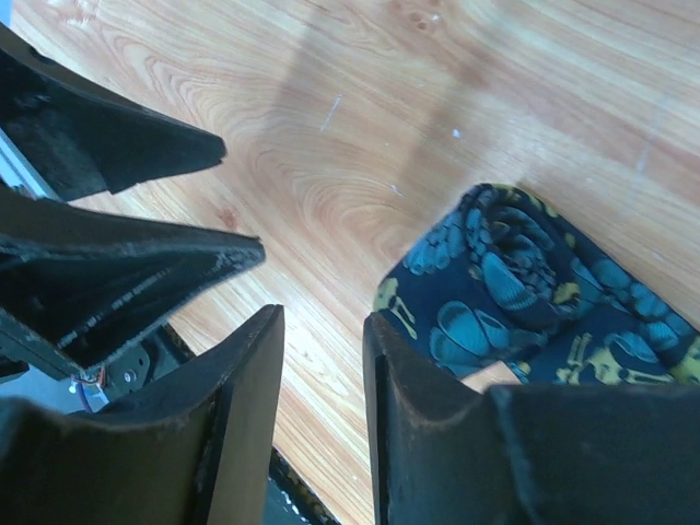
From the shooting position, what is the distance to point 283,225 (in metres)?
0.279

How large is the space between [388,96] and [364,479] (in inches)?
8.45

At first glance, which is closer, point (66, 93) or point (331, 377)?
point (66, 93)

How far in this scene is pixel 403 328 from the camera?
0.176 meters

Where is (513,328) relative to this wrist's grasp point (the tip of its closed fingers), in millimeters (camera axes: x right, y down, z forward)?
(62, 4, 3)

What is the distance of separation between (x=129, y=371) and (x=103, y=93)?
0.280m

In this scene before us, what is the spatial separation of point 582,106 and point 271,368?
0.494ft

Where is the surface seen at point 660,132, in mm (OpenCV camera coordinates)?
(110, -46, 167)

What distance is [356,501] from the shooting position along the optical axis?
0.285 m

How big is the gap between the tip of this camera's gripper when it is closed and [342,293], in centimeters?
11.3

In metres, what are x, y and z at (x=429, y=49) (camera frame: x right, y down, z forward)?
(0.035, -0.095, 0.209)

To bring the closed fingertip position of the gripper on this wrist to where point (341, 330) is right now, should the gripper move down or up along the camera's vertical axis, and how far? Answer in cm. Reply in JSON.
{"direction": "down", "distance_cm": 2.2}

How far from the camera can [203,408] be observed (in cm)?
7.0

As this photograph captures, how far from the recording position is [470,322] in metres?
0.155

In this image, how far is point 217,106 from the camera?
29.4cm

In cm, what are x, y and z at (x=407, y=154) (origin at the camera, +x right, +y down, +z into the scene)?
(2.7, -5.1, 22.4)

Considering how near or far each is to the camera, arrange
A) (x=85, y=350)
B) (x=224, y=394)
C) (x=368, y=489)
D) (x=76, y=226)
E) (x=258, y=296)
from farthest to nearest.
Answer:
(x=258, y=296) > (x=368, y=489) > (x=85, y=350) > (x=76, y=226) > (x=224, y=394)

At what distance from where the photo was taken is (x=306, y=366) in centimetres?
28.9

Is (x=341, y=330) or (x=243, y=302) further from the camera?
(x=243, y=302)

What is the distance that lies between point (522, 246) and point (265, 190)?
0.160 metres

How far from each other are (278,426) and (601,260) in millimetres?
224

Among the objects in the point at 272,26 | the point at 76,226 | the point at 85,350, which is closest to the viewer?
the point at 76,226

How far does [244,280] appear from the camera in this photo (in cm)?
30.8

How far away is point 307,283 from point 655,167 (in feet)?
0.584

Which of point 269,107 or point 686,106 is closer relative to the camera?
point 686,106

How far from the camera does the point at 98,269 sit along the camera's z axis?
0.145m

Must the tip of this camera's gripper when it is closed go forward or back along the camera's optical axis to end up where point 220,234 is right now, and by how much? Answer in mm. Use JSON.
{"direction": "forward", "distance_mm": 24}
